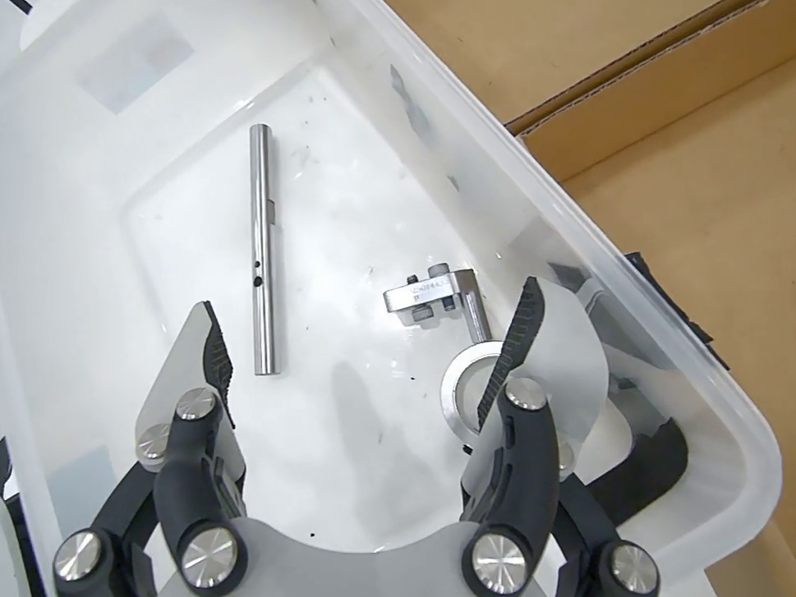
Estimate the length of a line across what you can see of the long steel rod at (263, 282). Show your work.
Actual size ≈ 15.2 cm
Endpoints: (260, 124), (266, 375)
Size in pixels = √((266 − 260)² + (375 − 124)²) = 251 px
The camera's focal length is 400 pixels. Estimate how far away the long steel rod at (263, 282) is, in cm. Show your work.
Distance from the camera = focal length × actual size ÷ size in pixels = 400 × 15.2 ÷ 251 = 24.2 cm
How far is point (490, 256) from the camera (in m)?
0.189
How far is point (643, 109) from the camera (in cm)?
15.9
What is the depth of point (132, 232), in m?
0.271
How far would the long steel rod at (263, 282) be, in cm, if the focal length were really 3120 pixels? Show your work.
Distance from the camera = focal length × actual size ÷ size in pixels = 3120 × 15.2 ÷ 251 = 188.9 cm
